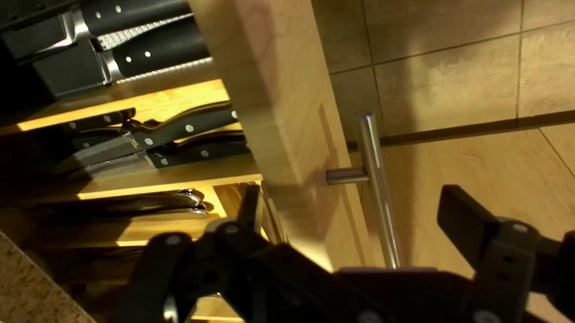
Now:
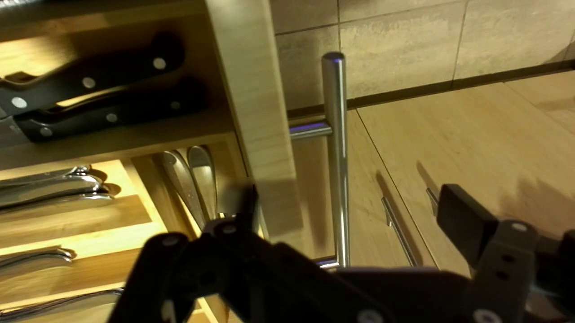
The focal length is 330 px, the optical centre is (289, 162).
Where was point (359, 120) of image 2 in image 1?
[545, 139]
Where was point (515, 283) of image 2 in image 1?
on the gripper
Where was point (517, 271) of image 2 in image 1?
on the gripper
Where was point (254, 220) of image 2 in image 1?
on the gripper
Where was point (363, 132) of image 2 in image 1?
[553, 154]
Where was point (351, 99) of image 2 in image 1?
[531, 116]
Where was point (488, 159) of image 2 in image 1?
out of view
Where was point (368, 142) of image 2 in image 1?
[562, 166]
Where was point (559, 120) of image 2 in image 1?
out of view
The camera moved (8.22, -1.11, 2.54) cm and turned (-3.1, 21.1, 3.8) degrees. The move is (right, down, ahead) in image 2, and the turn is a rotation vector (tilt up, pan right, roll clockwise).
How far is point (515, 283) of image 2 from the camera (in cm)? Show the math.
In image 1: it moves with the camera, so can't triangulate
Depth by eye ≈ 8.3 cm
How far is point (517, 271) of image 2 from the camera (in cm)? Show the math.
In image 1: it moves with the camera, so can't triangulate
Depth by eye ≈ 8.8 cm
